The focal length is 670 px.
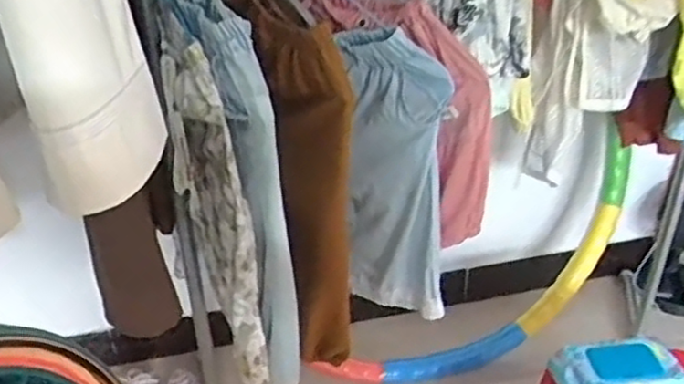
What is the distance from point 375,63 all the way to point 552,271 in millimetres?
957

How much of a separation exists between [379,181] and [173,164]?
0.281 meters

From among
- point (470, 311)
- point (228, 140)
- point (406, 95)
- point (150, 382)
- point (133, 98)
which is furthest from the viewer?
point (470, 311)

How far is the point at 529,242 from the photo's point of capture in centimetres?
151.4

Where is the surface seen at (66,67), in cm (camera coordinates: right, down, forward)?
(-24.4, -11.0, 59.4)

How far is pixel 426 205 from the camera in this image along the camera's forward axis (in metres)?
0.920

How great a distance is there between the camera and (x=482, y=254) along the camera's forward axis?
1542 mm

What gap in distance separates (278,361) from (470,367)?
582mm

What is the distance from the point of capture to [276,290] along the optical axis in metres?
0.866

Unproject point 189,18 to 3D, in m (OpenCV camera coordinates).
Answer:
(-0.188, -0.214, 0.835)

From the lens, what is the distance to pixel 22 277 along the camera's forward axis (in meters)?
1.344

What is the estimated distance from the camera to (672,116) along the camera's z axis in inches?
39.18

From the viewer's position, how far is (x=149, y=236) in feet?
2.324

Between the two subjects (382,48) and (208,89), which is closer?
(208,89)

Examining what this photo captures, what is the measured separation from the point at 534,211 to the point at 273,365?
751 mm

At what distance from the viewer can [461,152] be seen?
0.884m

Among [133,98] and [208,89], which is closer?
[133,98]

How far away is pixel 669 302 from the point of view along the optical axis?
59.28 inches

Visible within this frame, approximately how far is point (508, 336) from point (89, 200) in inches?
38.13

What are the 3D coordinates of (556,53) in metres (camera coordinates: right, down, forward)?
(0.319, -0.206, 1.020)

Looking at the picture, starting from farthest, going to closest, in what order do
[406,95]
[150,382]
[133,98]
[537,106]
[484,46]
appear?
[150,382] > [537,106] > [484,46] > [406,95] > [133,98]

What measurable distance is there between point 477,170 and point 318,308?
1.039 ft

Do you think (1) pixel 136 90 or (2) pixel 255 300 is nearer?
(1) pixel 136 90
